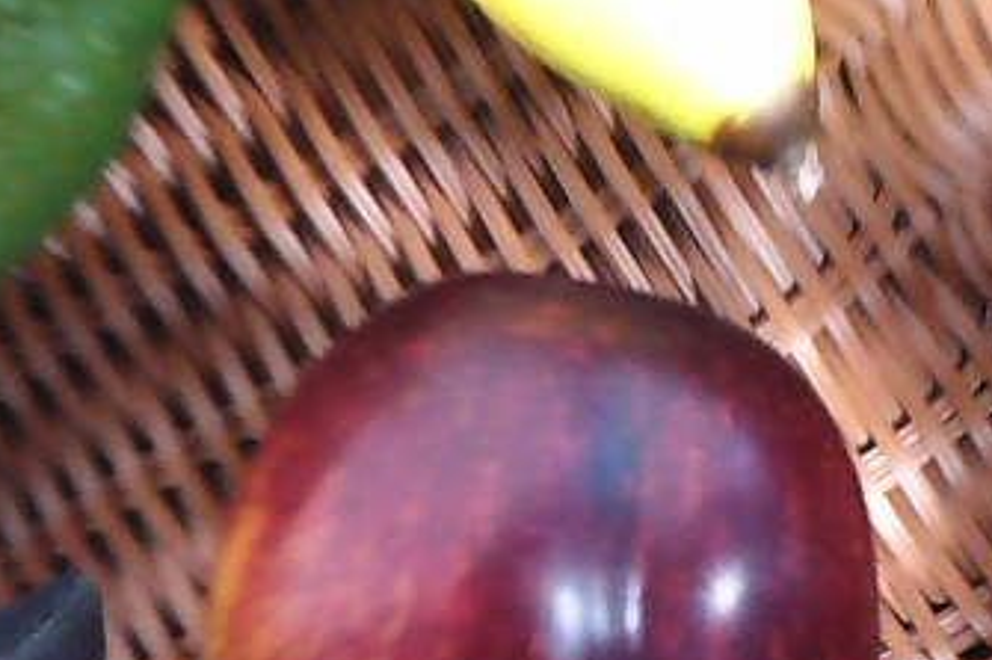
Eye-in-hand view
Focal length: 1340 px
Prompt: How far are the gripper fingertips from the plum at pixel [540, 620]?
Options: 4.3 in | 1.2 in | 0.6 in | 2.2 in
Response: 0.6 in

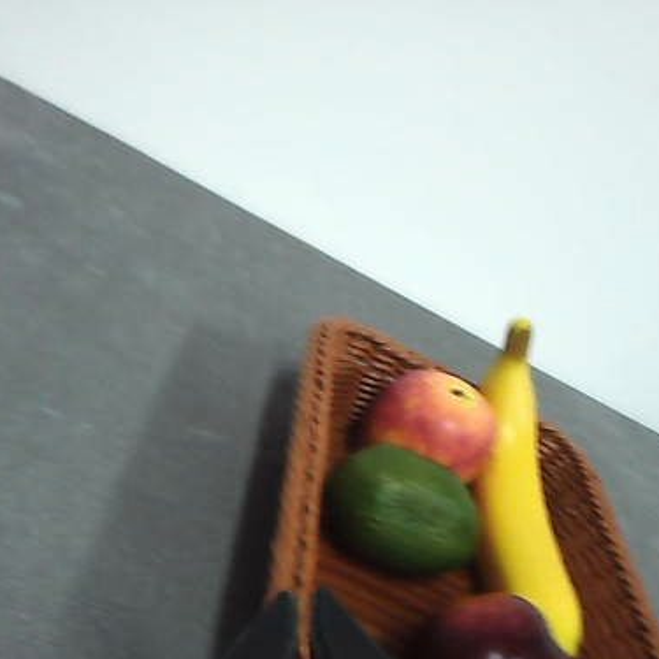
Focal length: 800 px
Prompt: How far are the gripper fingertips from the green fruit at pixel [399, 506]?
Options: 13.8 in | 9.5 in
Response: 9.5 in

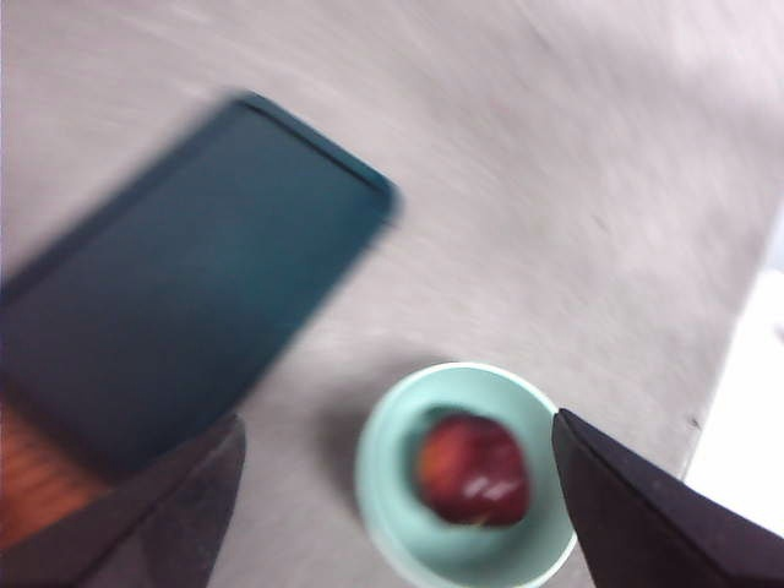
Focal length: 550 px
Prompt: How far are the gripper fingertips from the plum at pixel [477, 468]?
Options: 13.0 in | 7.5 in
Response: 7.5 in

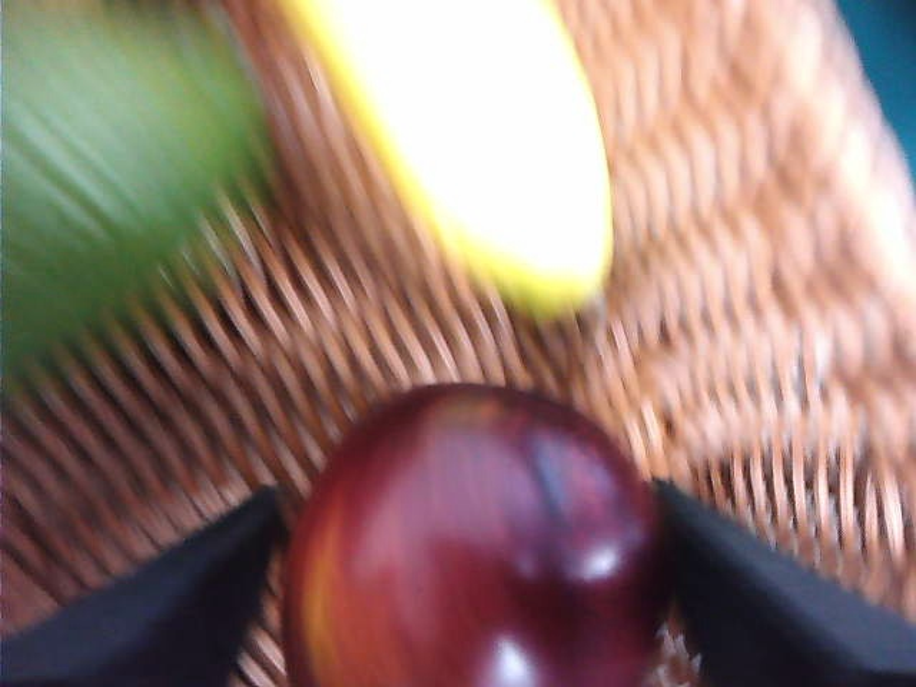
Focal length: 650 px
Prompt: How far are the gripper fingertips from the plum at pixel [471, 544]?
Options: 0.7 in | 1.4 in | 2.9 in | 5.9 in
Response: 1.4 in

